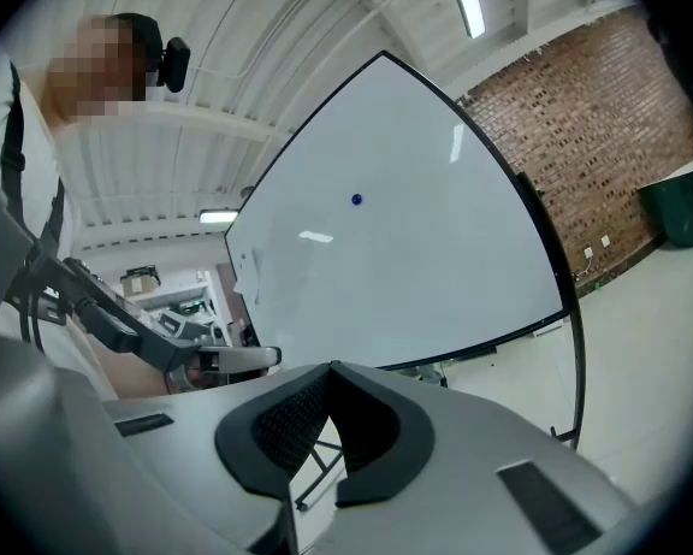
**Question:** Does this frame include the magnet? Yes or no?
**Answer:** yes

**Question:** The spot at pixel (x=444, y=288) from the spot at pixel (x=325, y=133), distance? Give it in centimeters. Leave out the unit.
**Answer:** 62.9

